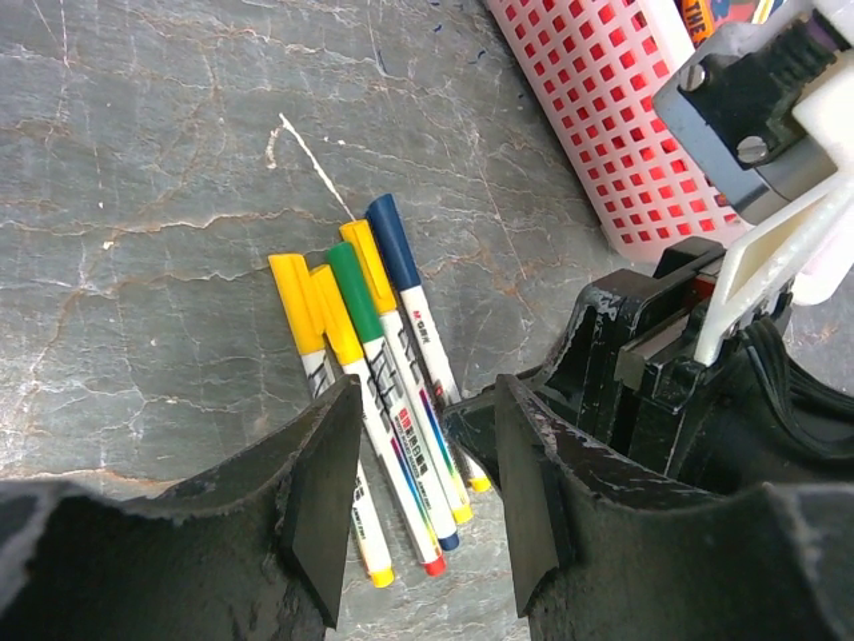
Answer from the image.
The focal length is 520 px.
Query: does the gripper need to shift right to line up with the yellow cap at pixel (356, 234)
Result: no
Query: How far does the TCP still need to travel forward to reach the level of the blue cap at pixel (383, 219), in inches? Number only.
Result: 3.8
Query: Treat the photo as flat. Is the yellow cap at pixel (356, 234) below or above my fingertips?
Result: above
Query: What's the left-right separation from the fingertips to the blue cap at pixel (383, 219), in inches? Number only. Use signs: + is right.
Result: -0.8
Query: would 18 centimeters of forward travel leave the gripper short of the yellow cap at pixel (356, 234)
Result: no
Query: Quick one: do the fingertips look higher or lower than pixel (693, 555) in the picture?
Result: higher
